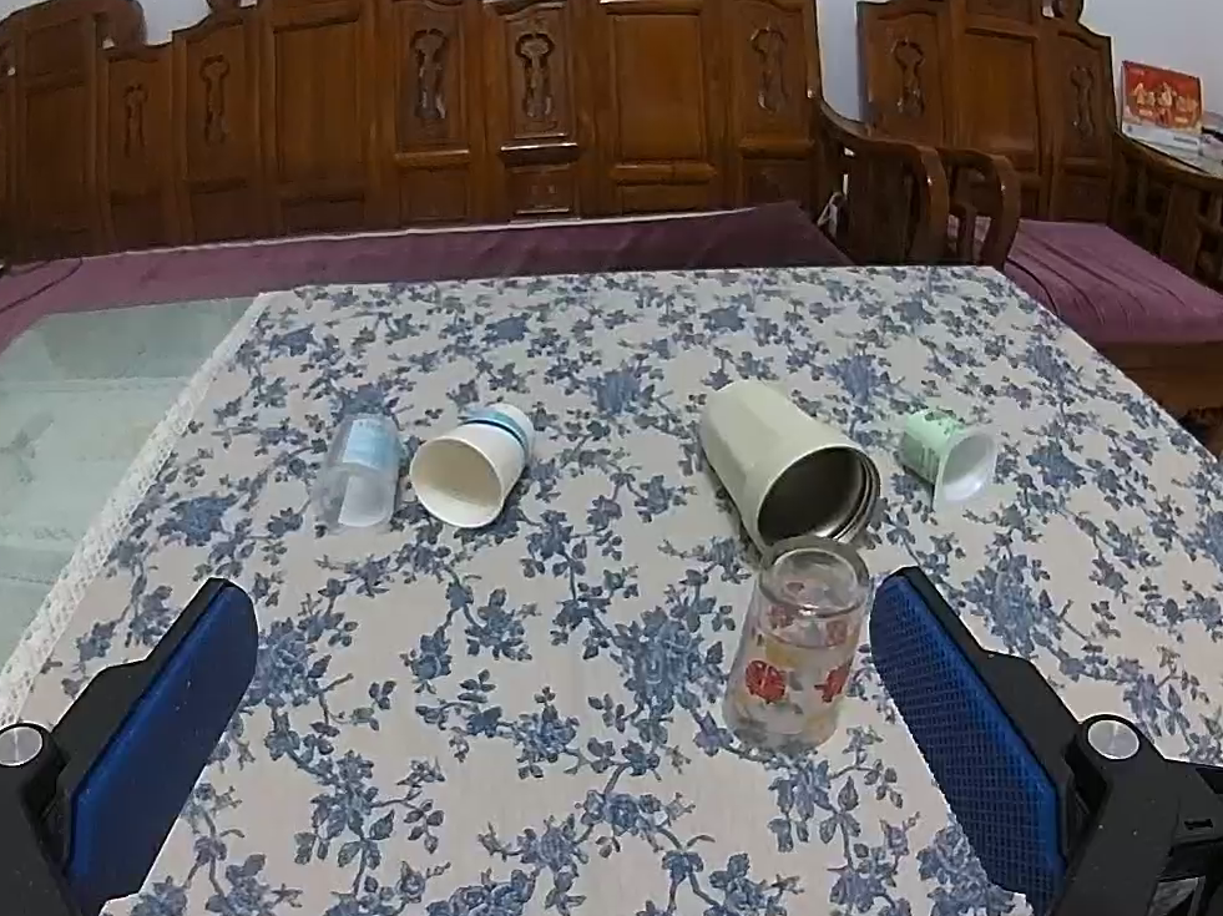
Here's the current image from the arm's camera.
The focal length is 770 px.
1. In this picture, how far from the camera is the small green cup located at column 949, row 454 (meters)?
0.504 meters
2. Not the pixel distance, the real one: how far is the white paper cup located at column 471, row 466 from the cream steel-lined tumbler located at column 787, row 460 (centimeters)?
21.0 centimeters
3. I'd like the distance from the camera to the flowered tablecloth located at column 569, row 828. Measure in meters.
0.322 meters
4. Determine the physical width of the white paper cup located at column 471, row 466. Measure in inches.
3.6 inches
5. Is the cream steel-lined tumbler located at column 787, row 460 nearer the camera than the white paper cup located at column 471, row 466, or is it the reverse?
the cream steel-lined tumbler
